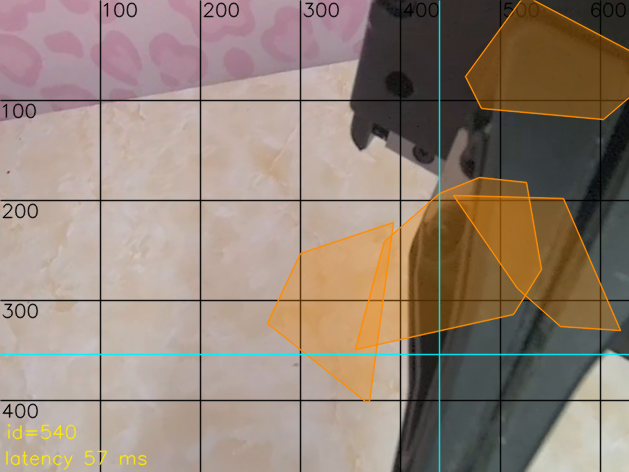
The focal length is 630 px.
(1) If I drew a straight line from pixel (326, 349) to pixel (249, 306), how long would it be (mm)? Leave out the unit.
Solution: 76
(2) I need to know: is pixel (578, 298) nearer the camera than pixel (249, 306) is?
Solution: yes
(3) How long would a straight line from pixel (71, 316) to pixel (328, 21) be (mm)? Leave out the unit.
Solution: 384
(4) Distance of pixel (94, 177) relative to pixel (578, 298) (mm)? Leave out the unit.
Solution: 600
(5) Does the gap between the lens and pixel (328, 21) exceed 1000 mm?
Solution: no
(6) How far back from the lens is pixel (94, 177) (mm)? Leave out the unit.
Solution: 635
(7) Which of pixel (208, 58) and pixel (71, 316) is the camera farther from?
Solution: pixel (208, 58)
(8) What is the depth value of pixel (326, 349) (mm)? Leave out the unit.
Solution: 458
